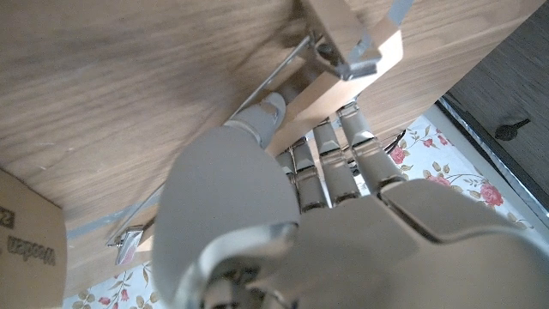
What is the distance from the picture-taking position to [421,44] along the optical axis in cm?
13.4
